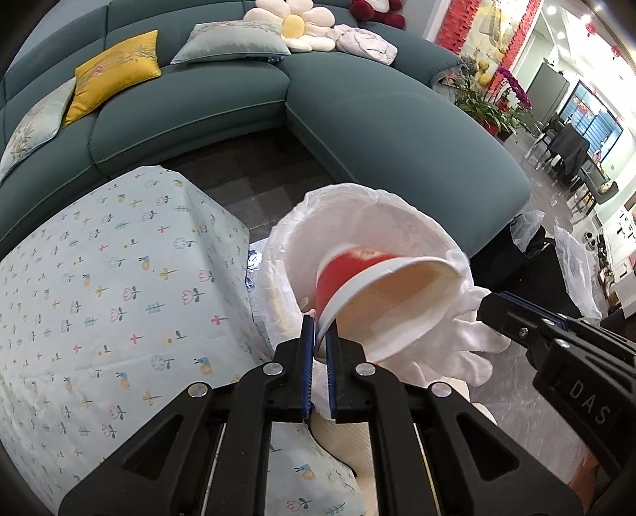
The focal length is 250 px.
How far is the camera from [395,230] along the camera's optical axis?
0.339 m

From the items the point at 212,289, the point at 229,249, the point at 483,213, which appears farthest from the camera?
the point at 483,213

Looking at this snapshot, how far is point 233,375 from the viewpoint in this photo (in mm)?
196

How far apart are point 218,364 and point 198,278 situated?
0.092 meters

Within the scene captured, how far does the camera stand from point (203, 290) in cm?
23.1

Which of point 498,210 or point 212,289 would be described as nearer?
point 212,289

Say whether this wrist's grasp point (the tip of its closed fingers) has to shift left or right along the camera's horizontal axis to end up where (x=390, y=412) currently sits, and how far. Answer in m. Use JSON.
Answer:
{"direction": "right", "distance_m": 0.020}

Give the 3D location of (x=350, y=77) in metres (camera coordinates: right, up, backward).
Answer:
(0.110, 0.636, -0.684)

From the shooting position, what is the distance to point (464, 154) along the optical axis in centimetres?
55.6

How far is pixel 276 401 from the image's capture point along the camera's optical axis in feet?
0.214

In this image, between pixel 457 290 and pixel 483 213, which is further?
pixel 483 213

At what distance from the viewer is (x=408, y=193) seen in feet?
1.578

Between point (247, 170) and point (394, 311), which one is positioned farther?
point (247, 170)

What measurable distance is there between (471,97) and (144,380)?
196.7 centimetres

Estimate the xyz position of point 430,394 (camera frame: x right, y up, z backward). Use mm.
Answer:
(33, -40, -58)

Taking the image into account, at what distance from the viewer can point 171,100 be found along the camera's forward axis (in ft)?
1.727

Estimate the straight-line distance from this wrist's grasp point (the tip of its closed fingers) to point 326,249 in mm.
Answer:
232

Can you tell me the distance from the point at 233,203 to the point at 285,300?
2.399 feet

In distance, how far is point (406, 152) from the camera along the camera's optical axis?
19.66 inches

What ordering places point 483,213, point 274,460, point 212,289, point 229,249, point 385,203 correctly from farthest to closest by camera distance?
1. point 483,213
2. point 229,249
3. point 385,203
4. point 212,289
5. point 274,460

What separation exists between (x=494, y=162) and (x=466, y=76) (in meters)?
1.115

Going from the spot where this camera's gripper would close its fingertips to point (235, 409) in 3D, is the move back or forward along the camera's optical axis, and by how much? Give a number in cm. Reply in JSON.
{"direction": "back", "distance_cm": 7.5}

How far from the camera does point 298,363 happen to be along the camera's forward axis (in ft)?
0.270

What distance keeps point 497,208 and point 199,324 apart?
2.307 ft

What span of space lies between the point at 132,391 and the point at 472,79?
208.4cm

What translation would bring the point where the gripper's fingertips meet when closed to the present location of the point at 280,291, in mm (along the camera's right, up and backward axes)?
(-34, 5, -84)

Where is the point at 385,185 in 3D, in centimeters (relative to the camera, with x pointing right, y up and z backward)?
(14.5, 16.0, -50.8)
